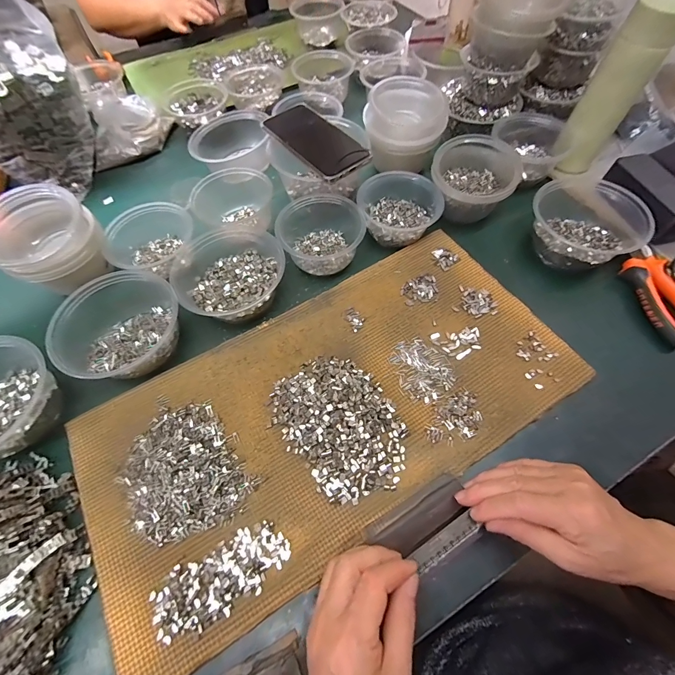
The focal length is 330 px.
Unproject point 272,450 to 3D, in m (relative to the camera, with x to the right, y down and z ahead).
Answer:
(-0.067, 0.117, 0.345)

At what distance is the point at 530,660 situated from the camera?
0.838ft

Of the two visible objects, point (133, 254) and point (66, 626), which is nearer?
point (66, 626)

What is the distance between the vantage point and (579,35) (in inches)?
18.64

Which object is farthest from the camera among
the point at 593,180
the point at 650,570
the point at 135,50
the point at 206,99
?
the point at 135,50

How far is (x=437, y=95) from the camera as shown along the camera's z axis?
49.0cm

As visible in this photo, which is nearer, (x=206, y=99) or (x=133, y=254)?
(x=133, y=254)

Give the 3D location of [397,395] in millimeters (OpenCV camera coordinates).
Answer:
(66, 63, 368)

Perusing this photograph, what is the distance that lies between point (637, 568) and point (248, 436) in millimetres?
335

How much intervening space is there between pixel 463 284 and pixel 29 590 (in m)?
0.534

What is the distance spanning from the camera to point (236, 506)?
0.319m

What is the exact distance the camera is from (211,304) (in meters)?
0.411

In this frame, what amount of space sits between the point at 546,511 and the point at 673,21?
557 mm

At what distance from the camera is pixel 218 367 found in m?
0.395

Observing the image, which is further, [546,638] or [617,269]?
[617,269]

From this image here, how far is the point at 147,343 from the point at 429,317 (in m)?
0.338

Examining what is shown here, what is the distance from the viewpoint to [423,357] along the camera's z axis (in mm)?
390

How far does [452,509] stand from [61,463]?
395mm

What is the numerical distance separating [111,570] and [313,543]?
0.597 ft

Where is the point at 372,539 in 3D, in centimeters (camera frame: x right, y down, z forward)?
(3.2, 18.2, 30.3)

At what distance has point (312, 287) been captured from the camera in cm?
45.8

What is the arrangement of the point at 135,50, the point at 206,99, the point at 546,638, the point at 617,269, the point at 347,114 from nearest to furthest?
the point at 546,638, the point at 617,269, the point at 206,99, the point at 347,114, the point at 135,50

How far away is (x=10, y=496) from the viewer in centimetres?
31.3
